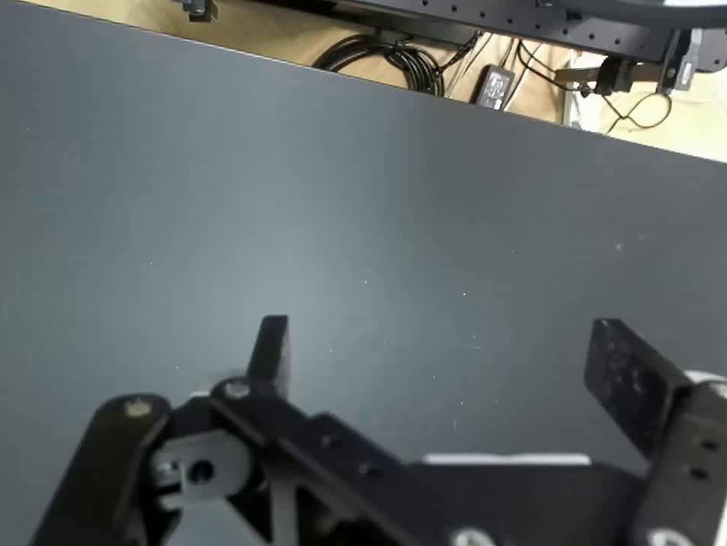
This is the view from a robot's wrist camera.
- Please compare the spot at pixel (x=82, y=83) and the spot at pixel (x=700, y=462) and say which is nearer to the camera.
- the spot at pixel (x=700, y=462)
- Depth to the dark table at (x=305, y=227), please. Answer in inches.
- 23.9 inches
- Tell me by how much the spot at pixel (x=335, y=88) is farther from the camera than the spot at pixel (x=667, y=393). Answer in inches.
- 17.2 inches
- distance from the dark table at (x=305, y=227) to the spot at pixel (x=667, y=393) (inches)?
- 19.9 inches
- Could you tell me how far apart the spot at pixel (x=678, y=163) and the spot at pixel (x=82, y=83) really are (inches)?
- 25.4 inches
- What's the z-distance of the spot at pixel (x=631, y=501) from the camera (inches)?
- 3.4 inches
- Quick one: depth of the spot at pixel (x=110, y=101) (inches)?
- 20.9 inches
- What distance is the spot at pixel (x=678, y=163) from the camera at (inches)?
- 25.8 inches
